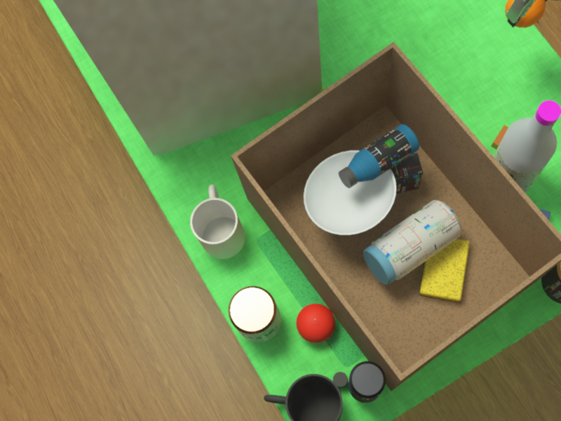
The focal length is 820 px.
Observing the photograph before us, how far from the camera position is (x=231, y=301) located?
1253mm

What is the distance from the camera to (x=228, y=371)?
1956 millimetres

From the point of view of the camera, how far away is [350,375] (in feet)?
3.893

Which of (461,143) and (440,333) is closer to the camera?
(461,143)

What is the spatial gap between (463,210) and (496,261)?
0.330 ft

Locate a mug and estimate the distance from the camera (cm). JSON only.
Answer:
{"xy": [217, 226], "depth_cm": 139.6}

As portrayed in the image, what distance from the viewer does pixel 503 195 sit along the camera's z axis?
47.62 inches

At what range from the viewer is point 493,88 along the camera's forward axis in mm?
1434

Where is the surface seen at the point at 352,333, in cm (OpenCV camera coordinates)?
(11.1, 19.1, 126.9)

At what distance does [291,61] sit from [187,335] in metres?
0.916

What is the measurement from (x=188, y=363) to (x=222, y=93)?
87.2 cm

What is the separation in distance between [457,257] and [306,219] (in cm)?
25.7

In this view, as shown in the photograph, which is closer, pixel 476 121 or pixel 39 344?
pixel 476 121

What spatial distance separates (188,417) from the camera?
193.3 centimetres

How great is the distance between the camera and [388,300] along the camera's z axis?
1.341 metres

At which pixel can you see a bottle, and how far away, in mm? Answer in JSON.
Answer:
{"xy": [529, 144], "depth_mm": 1168}

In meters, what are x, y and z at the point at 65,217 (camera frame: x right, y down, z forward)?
(-0.549, 0.019, 2.093)

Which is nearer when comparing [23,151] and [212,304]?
[212,304]

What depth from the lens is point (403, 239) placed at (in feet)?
4.138

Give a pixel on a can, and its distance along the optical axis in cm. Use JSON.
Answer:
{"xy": [254, 313], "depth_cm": 124.3}
